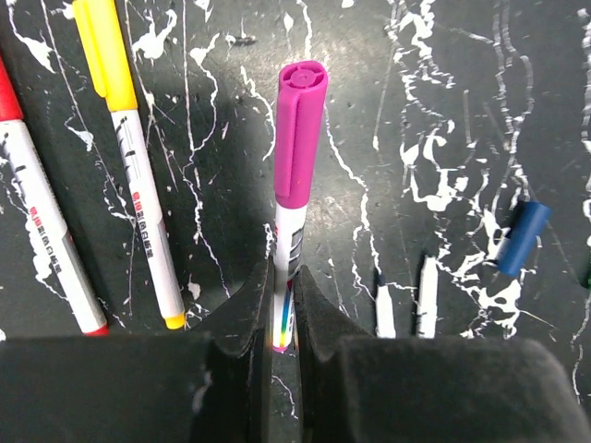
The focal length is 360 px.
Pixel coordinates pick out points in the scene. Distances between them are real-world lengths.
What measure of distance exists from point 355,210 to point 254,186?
0.052 m

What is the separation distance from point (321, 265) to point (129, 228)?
0.093 metres

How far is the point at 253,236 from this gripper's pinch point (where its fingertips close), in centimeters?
3.2

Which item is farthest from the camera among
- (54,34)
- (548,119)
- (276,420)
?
(276,420)

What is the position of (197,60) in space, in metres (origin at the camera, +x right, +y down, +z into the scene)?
(-0.038, -0.067, 0.147)

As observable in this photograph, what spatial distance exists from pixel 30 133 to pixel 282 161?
0.113 metres

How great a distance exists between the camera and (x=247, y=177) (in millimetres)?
166

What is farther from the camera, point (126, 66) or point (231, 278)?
point (231, 278)

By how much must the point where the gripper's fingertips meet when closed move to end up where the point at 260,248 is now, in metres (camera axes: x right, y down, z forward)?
(-0.012, -0.007, 0.028)

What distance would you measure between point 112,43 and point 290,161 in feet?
0.291

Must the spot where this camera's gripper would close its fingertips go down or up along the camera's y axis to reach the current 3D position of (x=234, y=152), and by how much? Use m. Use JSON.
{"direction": "up", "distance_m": 0.050}

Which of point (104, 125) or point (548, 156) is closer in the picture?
point (104, 125)

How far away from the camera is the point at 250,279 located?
0.121m

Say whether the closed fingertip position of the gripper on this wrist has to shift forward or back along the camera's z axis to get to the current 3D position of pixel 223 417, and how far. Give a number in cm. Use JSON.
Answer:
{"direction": "back", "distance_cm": 10.4}

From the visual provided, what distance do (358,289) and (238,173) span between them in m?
0.088

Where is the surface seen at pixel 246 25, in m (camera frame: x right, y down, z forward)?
(-0.018, -0.081, 0.147)

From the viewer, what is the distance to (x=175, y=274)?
0.567 ft

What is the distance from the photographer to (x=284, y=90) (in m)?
0.088

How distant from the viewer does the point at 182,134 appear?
155 mm

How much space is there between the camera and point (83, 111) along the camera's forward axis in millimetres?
145

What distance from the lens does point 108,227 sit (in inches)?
6.33

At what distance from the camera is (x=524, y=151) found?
18.8 cm

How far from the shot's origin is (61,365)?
33 millimetres

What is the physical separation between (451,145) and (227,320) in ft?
0.482

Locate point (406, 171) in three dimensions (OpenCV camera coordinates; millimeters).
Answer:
(58, -26, 179)

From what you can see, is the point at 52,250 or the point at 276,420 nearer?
the point at 52,250

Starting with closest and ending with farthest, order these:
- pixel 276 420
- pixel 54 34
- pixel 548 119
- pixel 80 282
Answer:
pixel 54 34 < pixel 80 282 < pixel 548 119 < pixel 276 420
